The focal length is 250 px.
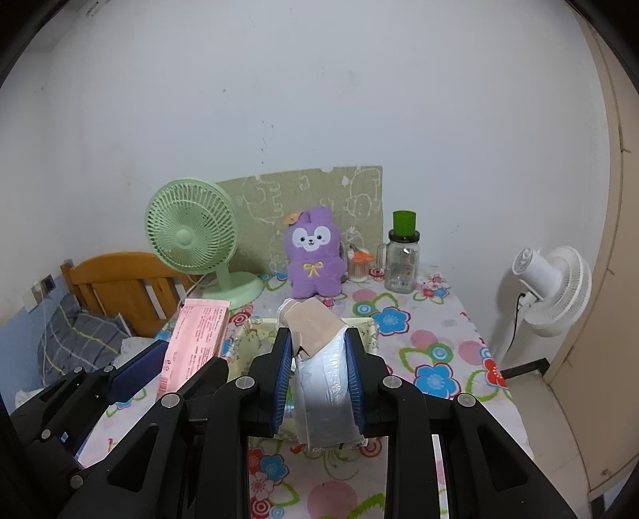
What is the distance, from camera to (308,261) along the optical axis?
1.834 feet

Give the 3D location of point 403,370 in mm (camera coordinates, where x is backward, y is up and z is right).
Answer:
(-361, -158, 140)

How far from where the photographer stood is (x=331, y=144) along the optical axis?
0.55 m

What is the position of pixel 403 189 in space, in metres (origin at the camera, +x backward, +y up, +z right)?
(-0.584, 0.217, 0.222)

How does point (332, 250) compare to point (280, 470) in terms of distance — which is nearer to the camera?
point (280, 470)

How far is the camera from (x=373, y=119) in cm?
50.5

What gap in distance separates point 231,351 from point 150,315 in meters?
0.76

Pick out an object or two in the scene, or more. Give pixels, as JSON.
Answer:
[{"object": "white fan", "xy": [550, 288]}]

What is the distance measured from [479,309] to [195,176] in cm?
101.5

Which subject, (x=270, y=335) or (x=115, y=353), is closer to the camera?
(x=270, y=335)

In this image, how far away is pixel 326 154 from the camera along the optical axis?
1.835ft

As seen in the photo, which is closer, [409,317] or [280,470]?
[280,470]

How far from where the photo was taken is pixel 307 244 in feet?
1.86

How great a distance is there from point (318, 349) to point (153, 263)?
808 mm

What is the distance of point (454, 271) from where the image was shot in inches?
26.61

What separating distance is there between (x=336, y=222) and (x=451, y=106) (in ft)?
1.51

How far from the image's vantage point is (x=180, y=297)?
31.18 inches

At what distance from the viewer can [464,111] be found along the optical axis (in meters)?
0.46
